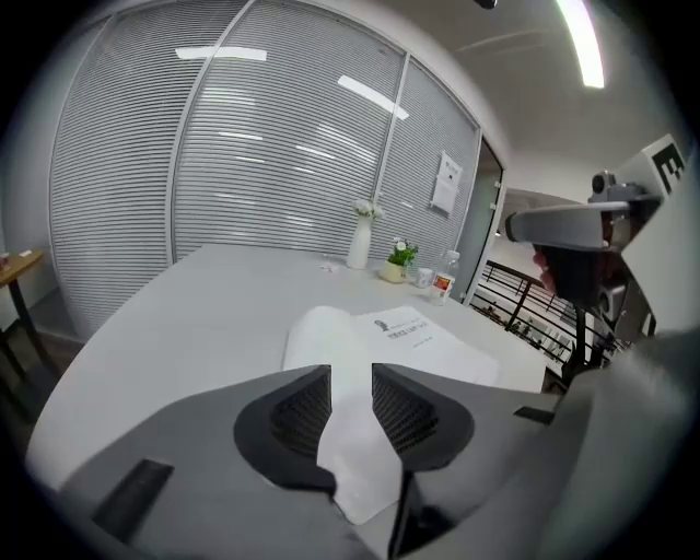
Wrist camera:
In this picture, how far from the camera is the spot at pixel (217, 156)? 0.537 meters
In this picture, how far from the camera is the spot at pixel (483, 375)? 0.222 meters
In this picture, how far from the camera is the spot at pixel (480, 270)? 2.045 meters
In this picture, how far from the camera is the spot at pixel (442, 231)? 1.415 meters
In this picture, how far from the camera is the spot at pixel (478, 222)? 2.019 meters
